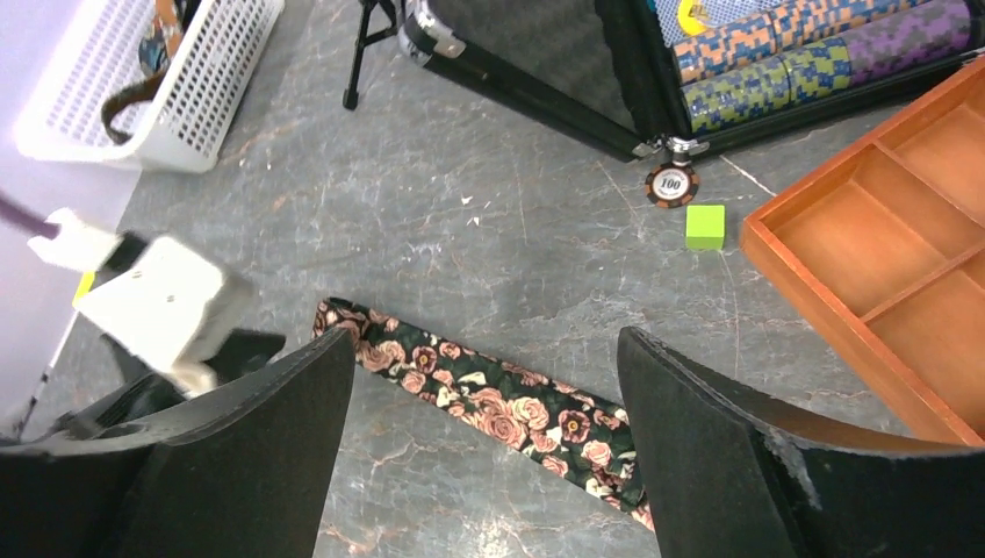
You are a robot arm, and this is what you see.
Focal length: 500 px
Operator: What would you say the width of the chip at (671, 180) is?
Robot: 4.0 centimeters
Operator: Distance of the chip at (671, 180) from the lens?
Robot: 39.4 centimeters
Operator: how far apart the small green cube at (706, 215) and the chip at (671, 180)
Robot: 5.3 centimeters
